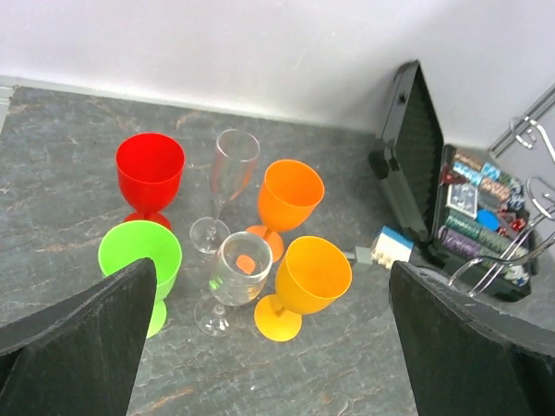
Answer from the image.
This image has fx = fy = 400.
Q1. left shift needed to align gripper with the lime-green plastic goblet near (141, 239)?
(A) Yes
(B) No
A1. A

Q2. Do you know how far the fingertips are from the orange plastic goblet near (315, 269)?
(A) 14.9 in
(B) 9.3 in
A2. A

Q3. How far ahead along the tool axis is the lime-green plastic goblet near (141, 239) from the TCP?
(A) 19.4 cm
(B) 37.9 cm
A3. A

